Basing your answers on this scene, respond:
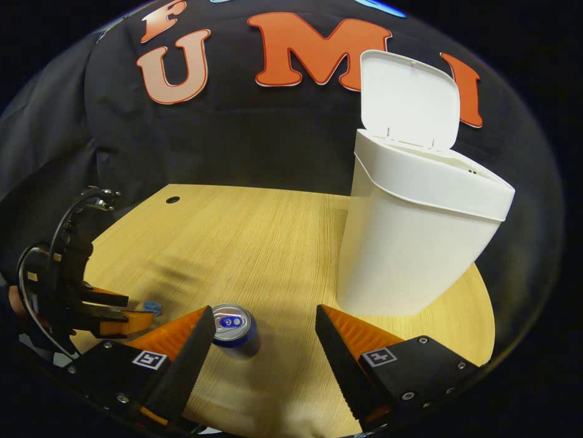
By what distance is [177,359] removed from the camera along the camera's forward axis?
0.062 metres

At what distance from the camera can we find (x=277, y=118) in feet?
1.611

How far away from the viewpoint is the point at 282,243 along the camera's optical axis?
1.395 feet

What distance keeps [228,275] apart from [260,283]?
62mm

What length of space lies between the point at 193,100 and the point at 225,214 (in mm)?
417

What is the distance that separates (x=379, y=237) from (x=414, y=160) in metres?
0.088

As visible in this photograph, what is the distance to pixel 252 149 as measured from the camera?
1.882ft

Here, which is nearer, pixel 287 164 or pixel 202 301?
pixel 202 301

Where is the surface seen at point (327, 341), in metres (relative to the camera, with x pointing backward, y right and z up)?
(-0.110, 0.028, -0.092)

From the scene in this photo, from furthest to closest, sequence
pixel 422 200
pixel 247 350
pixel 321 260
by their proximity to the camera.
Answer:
pixel 321 260
pixel 247 350
pixel 422 200

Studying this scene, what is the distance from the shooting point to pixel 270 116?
48.6cm

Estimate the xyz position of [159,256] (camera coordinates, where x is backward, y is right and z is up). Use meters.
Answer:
(-0.354, -0.280, -0.091)

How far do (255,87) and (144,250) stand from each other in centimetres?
54.4

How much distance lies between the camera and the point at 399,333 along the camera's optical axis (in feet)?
0.803

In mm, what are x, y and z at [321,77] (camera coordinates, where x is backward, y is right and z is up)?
(-377, 93, 397)

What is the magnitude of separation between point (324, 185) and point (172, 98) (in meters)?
0.591

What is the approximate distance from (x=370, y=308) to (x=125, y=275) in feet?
1.516

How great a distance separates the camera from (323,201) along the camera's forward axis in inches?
23.44

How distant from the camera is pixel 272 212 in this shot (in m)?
0.528

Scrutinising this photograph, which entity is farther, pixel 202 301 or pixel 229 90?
pixel 229 90

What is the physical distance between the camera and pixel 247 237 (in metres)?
0.434

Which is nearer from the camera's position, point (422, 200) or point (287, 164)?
point (422, 200)

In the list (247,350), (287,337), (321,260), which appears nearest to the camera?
(247,350)
